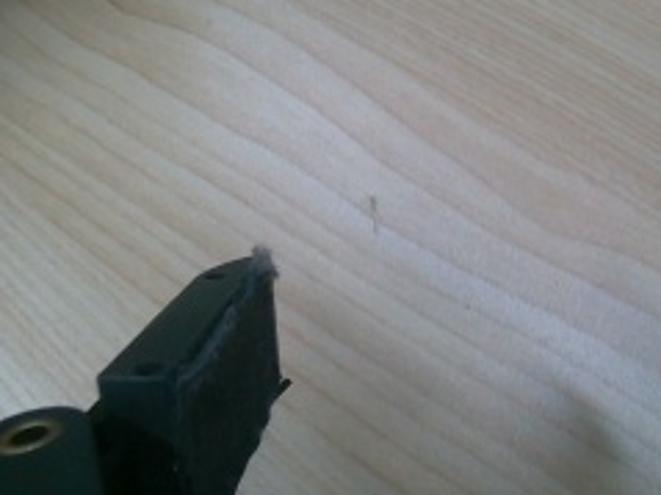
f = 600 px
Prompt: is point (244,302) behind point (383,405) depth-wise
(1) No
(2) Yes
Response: (1)

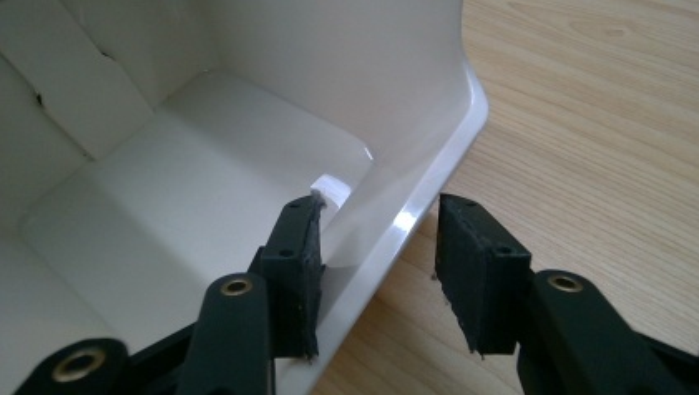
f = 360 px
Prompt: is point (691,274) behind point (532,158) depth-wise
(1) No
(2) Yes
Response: (1)

